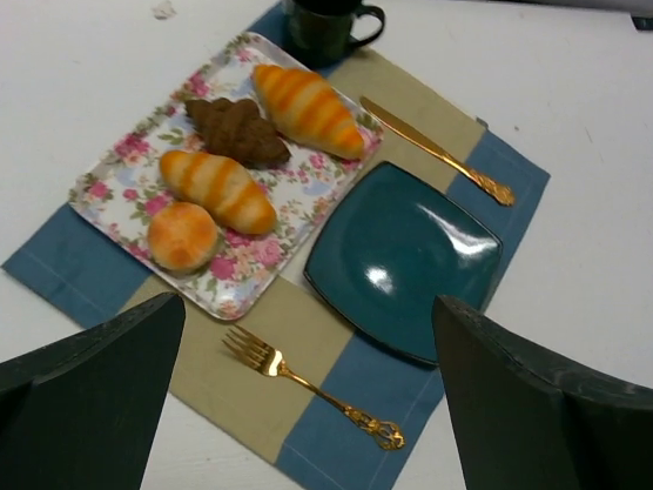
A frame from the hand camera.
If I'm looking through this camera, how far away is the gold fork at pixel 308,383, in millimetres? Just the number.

442

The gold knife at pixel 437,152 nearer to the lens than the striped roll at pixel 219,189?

Nope.

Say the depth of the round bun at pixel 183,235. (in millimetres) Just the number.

428

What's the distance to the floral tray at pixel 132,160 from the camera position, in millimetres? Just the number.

481

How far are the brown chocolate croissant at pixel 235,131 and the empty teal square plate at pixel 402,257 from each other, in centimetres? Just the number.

21.7

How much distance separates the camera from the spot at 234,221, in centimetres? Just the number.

46.0

